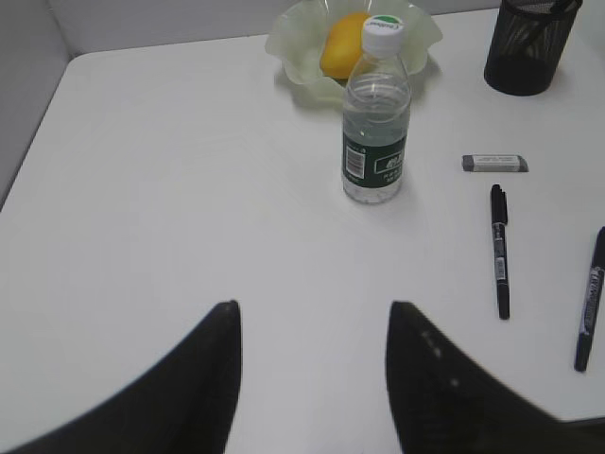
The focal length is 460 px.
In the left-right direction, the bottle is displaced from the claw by 56 mm to the right.
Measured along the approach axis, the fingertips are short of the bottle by 276 mm.
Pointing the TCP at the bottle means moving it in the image up.
